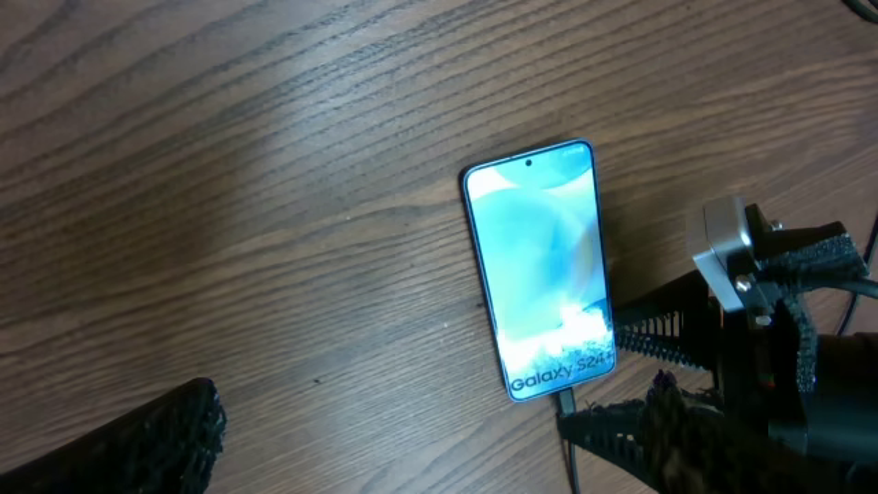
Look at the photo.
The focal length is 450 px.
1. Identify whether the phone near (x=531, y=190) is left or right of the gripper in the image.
Right
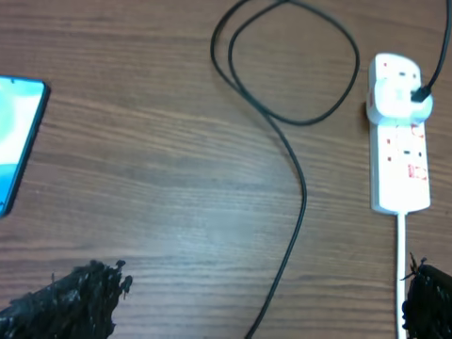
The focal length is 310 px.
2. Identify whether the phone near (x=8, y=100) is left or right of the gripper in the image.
Left
